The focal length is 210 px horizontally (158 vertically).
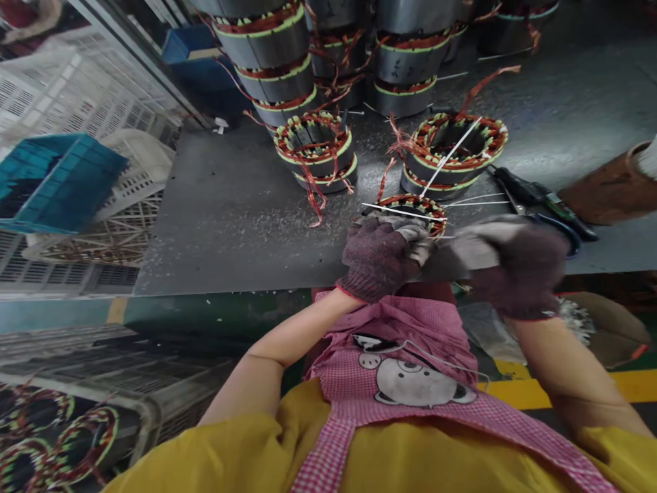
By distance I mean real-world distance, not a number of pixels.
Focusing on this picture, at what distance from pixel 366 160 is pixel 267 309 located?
1011 millimetres

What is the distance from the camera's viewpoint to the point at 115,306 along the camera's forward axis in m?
1.433

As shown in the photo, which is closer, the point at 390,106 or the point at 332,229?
the point at 332,229

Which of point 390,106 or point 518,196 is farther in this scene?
point 390,106

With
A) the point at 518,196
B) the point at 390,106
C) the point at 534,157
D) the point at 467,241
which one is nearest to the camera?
the point at 467,241

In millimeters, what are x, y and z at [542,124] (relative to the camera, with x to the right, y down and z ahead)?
(403, -303, 376)

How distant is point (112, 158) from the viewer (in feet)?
1.756

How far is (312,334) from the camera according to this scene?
0.932ft

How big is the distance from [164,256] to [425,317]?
0.561m

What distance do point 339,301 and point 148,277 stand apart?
1.213 ft

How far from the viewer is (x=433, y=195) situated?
34.9 centimetres

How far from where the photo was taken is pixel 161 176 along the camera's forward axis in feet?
1.783

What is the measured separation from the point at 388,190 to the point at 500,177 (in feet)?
0.633

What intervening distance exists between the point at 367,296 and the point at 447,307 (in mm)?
328

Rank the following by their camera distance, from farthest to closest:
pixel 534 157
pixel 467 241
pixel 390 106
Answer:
pixel 390 106
pixel 534 157
pixel 467 241

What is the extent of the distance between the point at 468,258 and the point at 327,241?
22.1cm

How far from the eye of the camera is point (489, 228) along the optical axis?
183 mm

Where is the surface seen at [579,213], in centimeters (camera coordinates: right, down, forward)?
(37.4, -6.5, 29.6)

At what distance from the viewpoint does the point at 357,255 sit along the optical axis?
0.262m

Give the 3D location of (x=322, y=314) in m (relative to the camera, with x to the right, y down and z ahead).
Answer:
(-0.006, 0.116, 0.276)

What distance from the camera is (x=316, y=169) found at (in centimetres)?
35.7

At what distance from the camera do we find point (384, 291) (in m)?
0.251
